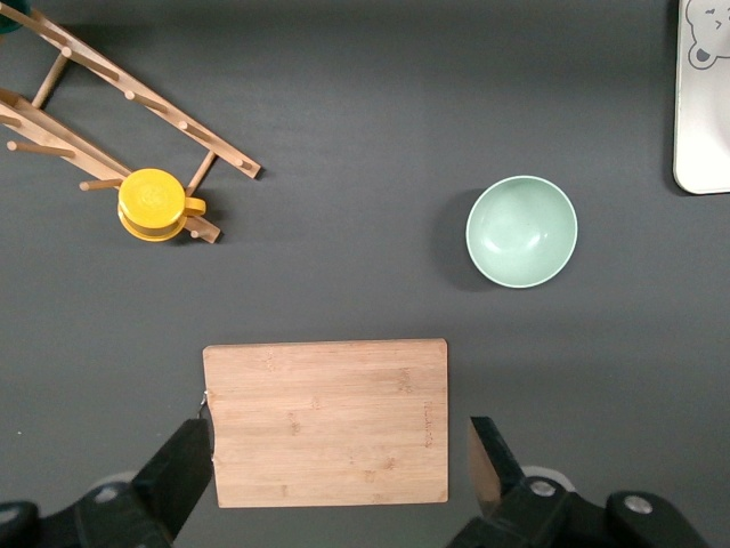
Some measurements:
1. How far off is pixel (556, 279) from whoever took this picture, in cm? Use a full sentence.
Pixel (556, 279) appears at a camera distance of 59.6 cm.
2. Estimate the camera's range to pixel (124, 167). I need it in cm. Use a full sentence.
In this image, the depth of pixel (124, 167) is roughly 56.8 cm.
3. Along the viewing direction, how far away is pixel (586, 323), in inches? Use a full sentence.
The range from the camera to pixel (586, 323) is 23.8 in.
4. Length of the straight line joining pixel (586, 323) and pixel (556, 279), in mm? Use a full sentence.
The distance separating pixel (586, 323) and pixel (556, 279) is roughly 77 mm.
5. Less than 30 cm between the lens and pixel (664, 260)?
No.
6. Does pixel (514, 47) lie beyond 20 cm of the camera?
Yes.
